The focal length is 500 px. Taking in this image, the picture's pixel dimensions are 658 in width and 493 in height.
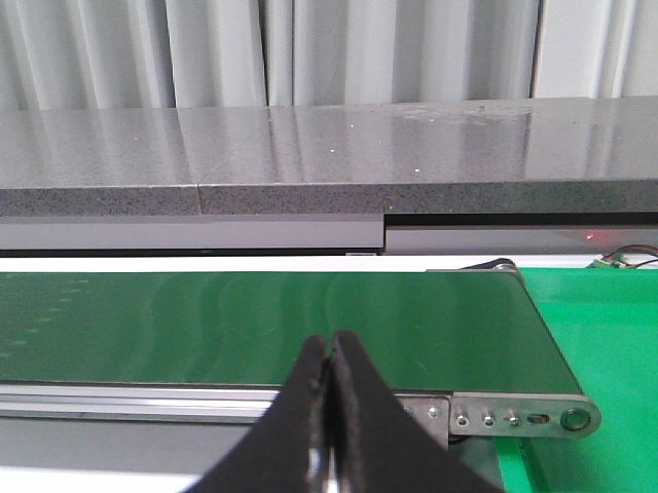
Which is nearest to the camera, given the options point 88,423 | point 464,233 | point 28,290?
point 88,423

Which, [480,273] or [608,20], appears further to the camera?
[608,20]

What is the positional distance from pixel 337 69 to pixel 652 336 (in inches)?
35.18

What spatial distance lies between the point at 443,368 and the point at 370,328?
6.3cm

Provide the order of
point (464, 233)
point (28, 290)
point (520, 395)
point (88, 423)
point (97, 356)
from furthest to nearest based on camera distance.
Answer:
point (464, 233), point (28, 290), point (88, 423), point (97, 356), point (520, 395)

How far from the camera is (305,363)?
0.318 feet

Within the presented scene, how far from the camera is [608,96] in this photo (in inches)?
43.38

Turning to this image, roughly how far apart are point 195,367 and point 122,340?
0.221 feet

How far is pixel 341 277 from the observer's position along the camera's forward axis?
1.403ft

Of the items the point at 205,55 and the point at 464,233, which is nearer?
the point at 464,233

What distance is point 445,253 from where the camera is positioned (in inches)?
24.56

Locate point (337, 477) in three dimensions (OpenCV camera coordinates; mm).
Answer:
(2, 45, 95)

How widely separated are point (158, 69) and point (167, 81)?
34 mm

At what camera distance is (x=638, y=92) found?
43.04 inches

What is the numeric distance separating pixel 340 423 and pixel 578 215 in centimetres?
58.7

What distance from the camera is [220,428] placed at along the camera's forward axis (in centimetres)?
37.2

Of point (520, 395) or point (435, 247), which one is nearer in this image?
point (520, 395)

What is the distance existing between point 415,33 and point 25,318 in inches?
38.21

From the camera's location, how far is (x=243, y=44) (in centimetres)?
111.0

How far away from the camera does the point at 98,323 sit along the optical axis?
37.9cm

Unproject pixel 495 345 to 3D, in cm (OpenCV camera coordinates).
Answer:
(11.1, 7.3, 33.2)

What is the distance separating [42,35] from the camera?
1147 mm

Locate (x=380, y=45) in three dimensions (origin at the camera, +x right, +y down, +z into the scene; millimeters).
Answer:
(118, -406, 1094)
